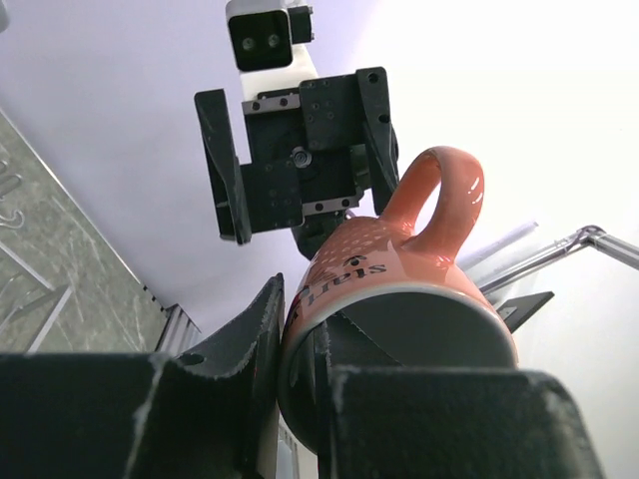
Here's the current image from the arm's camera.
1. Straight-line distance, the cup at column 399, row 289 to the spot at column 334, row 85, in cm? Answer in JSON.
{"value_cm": 21.4}
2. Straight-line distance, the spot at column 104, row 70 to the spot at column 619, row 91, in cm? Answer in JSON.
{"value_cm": 108.7}
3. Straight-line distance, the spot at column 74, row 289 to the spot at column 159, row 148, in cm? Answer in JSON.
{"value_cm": 30.1}
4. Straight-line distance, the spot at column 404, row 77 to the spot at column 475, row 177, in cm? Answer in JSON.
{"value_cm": 75.2}
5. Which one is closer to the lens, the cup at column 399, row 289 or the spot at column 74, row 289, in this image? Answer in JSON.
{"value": "cup at column 399, row 289"}
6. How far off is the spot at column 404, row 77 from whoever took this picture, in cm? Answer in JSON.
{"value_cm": 78.2}
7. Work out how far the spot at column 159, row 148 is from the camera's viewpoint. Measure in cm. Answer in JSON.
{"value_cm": 74.0}
